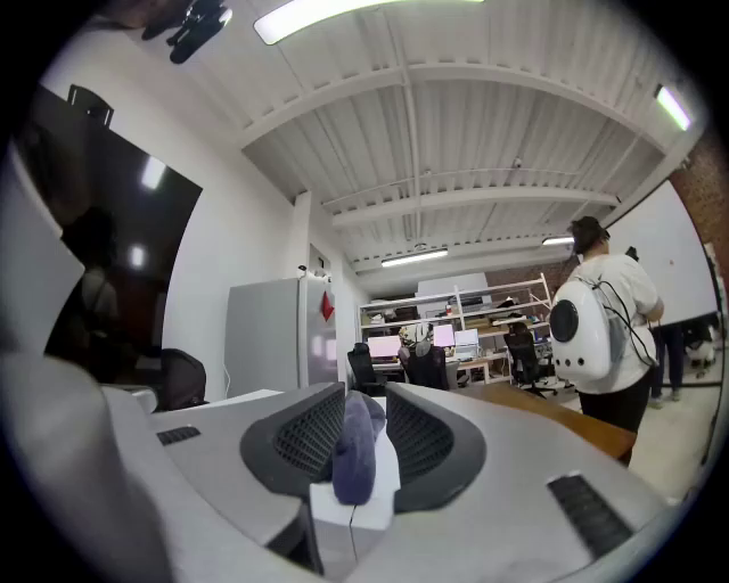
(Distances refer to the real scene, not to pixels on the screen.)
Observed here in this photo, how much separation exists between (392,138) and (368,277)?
9.571ft

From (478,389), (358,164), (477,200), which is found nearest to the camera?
(478,389)

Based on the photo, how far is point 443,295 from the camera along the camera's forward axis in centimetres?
314.4

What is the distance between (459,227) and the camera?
2796 mm

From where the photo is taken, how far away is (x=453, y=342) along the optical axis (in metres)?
2.559

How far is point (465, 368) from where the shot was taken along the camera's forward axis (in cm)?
183.2

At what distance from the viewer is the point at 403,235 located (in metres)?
3.020

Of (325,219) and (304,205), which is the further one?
(325,219)

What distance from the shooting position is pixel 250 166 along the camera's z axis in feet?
3.768

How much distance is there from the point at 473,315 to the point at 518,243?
2.092 meters

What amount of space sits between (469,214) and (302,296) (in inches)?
115.70

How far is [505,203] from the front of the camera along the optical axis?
6.955 feet

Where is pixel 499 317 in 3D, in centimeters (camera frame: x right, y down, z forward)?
(261.1, 44.9, 284.5)

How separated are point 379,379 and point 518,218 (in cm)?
391.9

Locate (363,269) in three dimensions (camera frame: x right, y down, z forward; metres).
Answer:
(-0.046, -0.564, 3.854)

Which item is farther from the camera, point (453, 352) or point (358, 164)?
point (453, 352)

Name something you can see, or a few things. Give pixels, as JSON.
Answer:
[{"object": "cloth", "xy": [355, 448]}]

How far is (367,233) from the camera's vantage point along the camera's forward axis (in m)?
2.918
